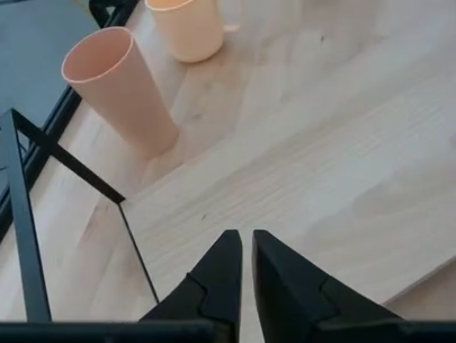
<question>Compute the lateral displacement of the tan mug at (191,10) from the center of the fingertips.
A: right 37 mm
B: left 37 mm</question>
<answer>B</answer>
<question>As the gripper's camera sees it, which way, up or down, to aim at the tan mug at (191,10)?
A: down
B: up</question>
<answer>B</answer>
<question>Exercise: find the lateral displacement from the fingertips to the orange cup at (146,125).
A: left 82 mm
B: right 82 mm</question>
<answer>A</answer>
<question>how far forward along the approach axis is the tan mug at (191,10) relative to the finger tips
A: 377 mm
B: 231 mm</question>
<answer>A</answer>
